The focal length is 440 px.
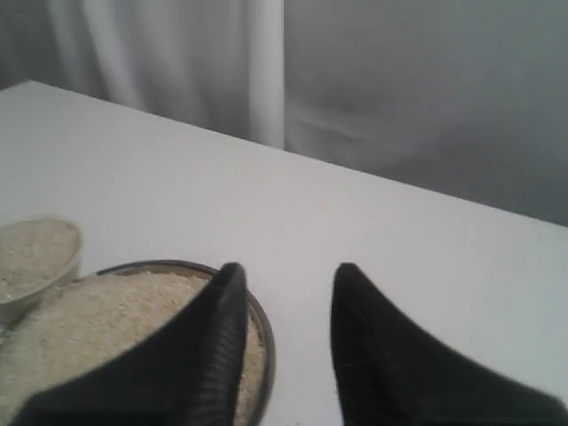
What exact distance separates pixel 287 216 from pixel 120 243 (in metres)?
0.20

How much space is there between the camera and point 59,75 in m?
1.01

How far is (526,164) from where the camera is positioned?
62.5 cm

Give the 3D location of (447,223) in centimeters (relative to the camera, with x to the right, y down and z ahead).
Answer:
(20.2, 3.3, 54.0)

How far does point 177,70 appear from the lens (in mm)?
828

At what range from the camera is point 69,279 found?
16.53 inches

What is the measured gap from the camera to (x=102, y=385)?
0.209ft

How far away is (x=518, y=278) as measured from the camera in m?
0.46

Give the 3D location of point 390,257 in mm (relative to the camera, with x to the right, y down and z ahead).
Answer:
(119, 69, 491)

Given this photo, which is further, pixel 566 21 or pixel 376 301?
pixel 566 21

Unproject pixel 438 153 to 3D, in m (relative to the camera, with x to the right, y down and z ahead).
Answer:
(0.247, -0.068, 0.697)

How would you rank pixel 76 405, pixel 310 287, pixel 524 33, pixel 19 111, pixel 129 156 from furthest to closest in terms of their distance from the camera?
pixel 19 111 → pixel 129 156 → pixel 524 33 → pixel 310 287 → pixel 76 405

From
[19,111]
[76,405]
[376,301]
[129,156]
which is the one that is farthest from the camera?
[19,111]

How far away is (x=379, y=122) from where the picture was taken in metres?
0.73

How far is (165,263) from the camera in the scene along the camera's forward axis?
0.44 metres

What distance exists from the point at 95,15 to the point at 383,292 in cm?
73.6

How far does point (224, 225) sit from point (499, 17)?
17.23 inches

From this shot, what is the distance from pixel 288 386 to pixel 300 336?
5.0 centimetres

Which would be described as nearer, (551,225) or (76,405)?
(76,405)

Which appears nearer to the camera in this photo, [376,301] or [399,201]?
[376,301]

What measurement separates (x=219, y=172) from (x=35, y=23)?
25.31 inches

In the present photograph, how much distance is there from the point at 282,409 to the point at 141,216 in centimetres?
31.5

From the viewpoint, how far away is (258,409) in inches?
12.19
